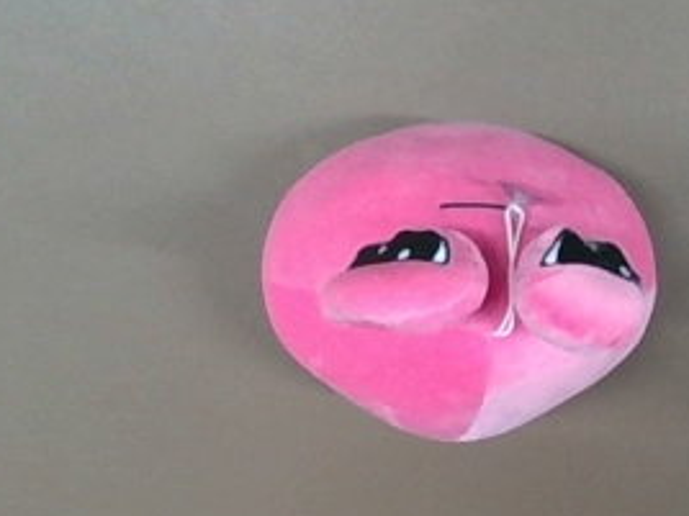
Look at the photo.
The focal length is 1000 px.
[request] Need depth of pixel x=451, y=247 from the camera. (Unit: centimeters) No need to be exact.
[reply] Maybe 37 cm.
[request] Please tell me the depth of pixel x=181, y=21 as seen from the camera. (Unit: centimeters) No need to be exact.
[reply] It's about 53 cm away.
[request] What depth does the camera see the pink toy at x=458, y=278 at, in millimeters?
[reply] Somewhere near 356 mm.
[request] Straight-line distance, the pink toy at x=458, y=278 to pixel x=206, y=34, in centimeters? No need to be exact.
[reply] roughly 24 cm
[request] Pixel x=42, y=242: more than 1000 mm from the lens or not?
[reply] No
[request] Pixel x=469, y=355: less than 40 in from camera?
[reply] Yes
